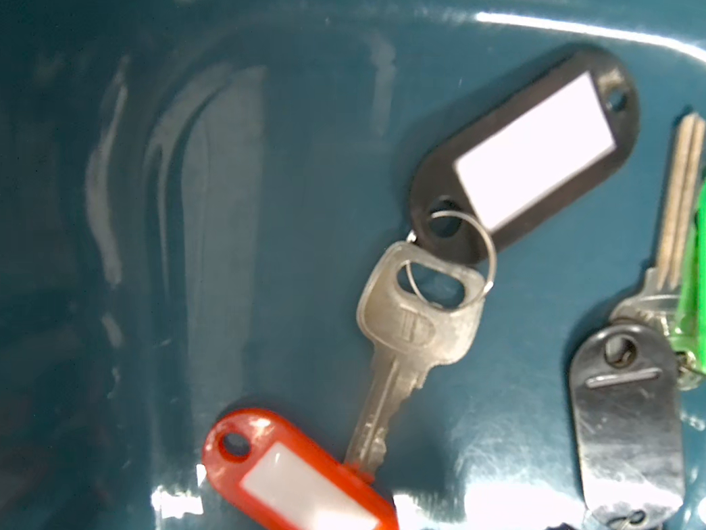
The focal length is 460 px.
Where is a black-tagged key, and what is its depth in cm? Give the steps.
Position in the image: (511, 170)
Edge pixels: (415, 235), (634, 87)
Size in pixels = sqrt((634 - 415)^2 + (235 - 87)^2) = 264 px
Real size: about 4.9 cm
Depth = focal length * real size / size in pixels = 460 * 4.9 / 264 = 8.5 cm
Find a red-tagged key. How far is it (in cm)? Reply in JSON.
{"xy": [286, 483], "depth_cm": 9.8}
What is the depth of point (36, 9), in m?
0.062
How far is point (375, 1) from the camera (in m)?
0.077
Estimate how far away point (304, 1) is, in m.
0.076
